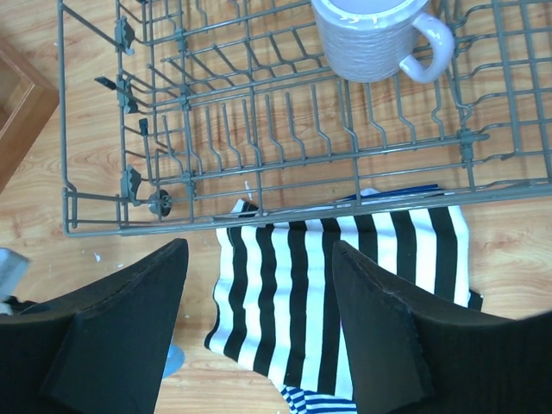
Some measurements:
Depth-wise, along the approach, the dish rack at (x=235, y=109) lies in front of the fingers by 0.296 metres.
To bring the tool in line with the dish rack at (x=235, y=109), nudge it left.
